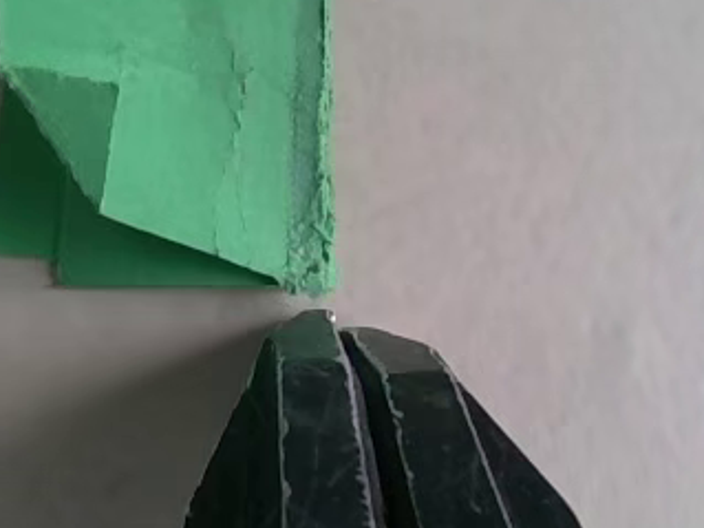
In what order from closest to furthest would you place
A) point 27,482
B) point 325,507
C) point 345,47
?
point 325,507 < point 27,482 < point 345,47

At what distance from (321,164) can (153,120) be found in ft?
0.07

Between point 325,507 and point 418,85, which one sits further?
point 418,85

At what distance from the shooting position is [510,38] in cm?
11.9

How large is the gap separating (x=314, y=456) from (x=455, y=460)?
11mm

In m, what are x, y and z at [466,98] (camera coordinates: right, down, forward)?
(0.015, -0.022, 0.115)

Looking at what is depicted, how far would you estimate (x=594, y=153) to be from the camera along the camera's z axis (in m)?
0.12

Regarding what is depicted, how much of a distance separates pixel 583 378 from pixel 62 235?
0.07m

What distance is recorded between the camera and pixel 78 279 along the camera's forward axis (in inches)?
3.87

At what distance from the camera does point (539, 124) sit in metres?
0.12

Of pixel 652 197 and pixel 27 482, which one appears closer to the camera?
pixel 27 482

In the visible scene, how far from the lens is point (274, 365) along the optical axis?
83mm

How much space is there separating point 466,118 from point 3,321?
0.06 m

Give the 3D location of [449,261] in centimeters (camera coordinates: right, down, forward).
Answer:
(1.2, 0.0, 10.9)

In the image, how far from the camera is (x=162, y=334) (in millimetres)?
100

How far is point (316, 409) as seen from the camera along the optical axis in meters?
0.07

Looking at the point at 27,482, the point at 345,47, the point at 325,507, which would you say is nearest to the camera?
the point at 325,507

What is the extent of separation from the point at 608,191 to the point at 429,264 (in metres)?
0.03

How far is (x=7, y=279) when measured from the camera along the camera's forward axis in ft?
0.32

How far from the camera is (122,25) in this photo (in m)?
0.10

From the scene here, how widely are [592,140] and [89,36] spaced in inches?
2.62

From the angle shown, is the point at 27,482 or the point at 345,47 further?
the point at 345,47

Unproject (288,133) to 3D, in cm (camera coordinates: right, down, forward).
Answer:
(-0.8, -1.6, 10.6)
